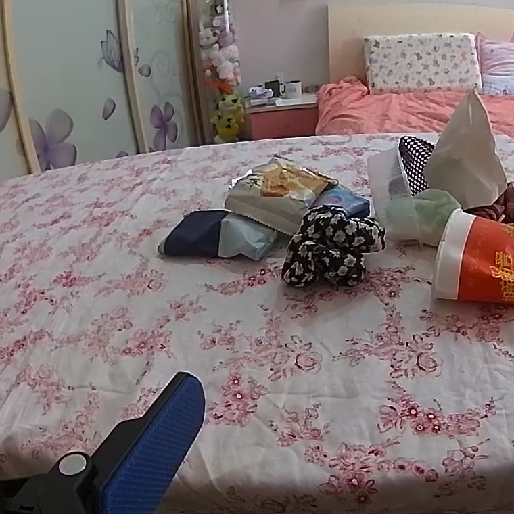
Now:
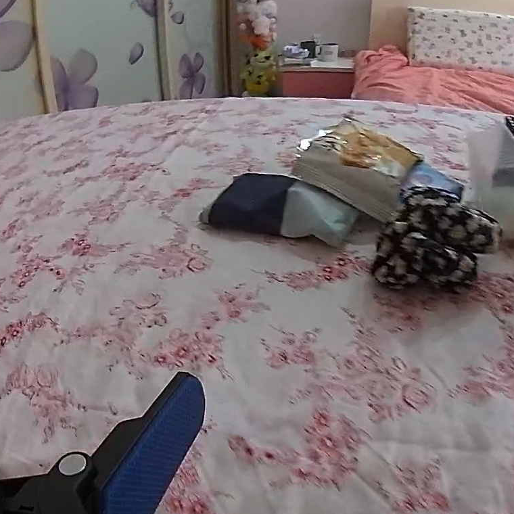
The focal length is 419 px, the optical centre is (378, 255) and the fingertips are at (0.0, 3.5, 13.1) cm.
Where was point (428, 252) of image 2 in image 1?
[317, 254]
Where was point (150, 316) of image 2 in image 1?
[120, 323]
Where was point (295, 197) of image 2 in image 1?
[227, 226]
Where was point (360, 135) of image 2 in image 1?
[282, 170]
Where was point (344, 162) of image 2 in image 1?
[263, 194]
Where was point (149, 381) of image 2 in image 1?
[118, 366]
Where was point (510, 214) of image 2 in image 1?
[401, 219]
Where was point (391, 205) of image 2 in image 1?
[298, 223]
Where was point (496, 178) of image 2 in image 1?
[390, 190]
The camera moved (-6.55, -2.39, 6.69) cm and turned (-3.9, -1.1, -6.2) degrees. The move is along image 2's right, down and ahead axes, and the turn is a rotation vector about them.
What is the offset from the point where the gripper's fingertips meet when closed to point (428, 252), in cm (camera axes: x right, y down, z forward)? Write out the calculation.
Same point in image 1: (317, 254)
Lens distortion: small
Corrected for the turn = (317, 254) rotated by (3.9, 1.1, 6.2) degrees = (327, 219)
Disparity in x = 327 − 428 = -101 px
Pixels from centre = 327 − 378 = -51 px
Depth = (focal length × move right − pixels from centre × move ahead) ÷ disparity = (419 × (-6.55) − (-51) × 6.69) ÷ (-101) = (-2744.45 − (-341.19)) ÷ (-101) = -2403.26 ÷ (-101) = 23.8 cm
Right of the camera = (x − centre x) × depth ÷ focal length = (428 − 378) × 23.8 ÷ 419 = 2.8 cm
Down from the camera = (y − centre y) × depth ÷ focal length = (252 − 255) × 23.8 ÷ 419 = -0.2 cm
From the fingertips = (right, down, depth) − fingertips = (2.8, -0.2, 23.8) − (0.0, 3.5, 13.1) = (2.8, -3.7, 10.7) cm
Would the fingertips close on that exact spot? no
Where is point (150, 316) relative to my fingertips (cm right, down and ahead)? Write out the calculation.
Same point in image 1: (120, 323)
Lens distortion: large, but it mostly cancels out here
Corrected for the turn = (120, 323) rotated by (3.9, 1.1, 6.2) degrees = (128, 266)
Disparity in y = 266 − 316 = -50 px
Pixels from centre = 266 − 255 = 11 px
Depth = (focal length × move down − pixels from centre × move ahead) ÷ disparity = (419 × (-2.39) − 11 × 6.69) ÷ (-50) = (-1001.41 − 73.59) ÷ (-50) = -1075 ÷ (-50) = 21.5 cm
Right of the camera ≈ -13.2 cm
Down from the camera ≈ 3.5 cm
From the fingertips = (right, down, depth) − fingertips = (-13.2, 3.5, 21.5) − (0.0, 3.5, 13.1) = (-13.2, 0.0, 8.4) cm
Would the fingertips close on that exact spot? no
